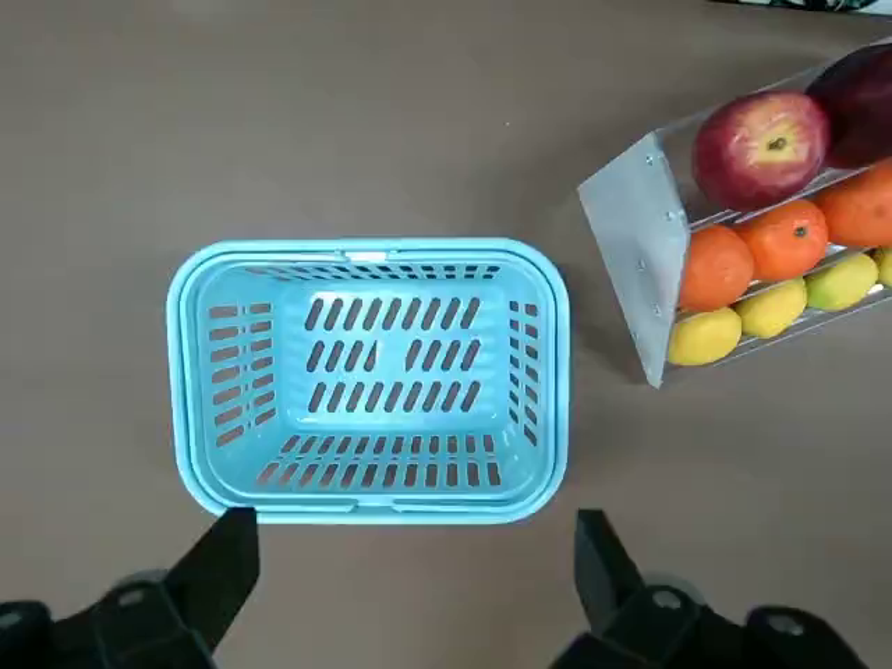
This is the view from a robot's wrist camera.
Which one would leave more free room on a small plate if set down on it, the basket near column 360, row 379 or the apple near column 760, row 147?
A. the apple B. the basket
A
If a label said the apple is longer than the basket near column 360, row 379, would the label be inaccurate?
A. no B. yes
B
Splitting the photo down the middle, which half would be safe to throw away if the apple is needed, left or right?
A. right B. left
B
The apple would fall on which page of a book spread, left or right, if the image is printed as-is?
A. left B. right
B
